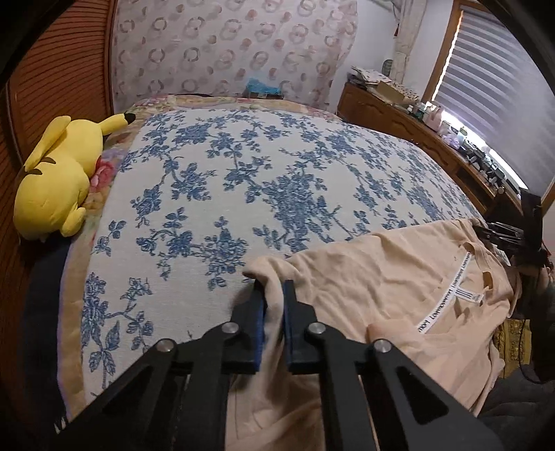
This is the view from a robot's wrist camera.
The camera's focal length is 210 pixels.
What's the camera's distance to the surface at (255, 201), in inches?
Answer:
7.3
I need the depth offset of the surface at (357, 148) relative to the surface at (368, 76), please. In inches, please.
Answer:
-47.2
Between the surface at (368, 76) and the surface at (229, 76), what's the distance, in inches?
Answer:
52.1
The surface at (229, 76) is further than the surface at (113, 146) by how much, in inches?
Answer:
40.9
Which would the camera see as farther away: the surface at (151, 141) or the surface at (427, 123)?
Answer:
surface at (427, 123)
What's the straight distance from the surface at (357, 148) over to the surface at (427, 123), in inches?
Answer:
67.3
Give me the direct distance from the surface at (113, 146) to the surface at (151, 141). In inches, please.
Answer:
19.9
